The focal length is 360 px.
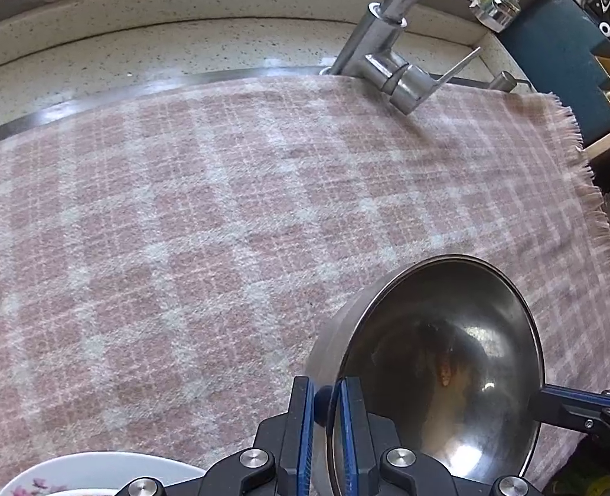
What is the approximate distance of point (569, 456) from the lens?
25.5 cm

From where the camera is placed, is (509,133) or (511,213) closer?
(511,213)

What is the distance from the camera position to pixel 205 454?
164 mm

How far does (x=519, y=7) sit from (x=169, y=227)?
436mm

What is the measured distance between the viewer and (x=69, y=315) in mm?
166

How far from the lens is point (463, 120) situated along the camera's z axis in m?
0.354

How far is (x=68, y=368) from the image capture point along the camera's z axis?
15.5 cm

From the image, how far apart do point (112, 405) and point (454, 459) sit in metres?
0.183

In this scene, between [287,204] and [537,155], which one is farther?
[537,155]

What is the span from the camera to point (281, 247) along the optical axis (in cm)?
22.3

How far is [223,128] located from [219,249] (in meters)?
0.094

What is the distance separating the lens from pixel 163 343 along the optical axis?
0.586 ft

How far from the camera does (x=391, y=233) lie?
25.7 cm

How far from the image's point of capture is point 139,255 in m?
0.192

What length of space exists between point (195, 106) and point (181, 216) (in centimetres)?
9.2

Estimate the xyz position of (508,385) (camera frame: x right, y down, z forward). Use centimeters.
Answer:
(11.5, 7.5, 17.1)

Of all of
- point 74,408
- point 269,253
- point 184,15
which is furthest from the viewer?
point 184,15

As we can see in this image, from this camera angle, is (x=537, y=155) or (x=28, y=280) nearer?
(x=28, y=280)

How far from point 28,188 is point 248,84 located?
180 mm

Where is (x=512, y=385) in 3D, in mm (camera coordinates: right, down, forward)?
(118, 75, 171)

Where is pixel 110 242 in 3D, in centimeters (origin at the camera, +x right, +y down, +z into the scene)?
(-11.2, -0.6, 18.9)

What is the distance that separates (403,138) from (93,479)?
32.4cm

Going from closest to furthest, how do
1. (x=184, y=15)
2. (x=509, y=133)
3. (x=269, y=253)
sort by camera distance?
(x=269, y=253) < (x=184, y=15) < (x=509, y=133)
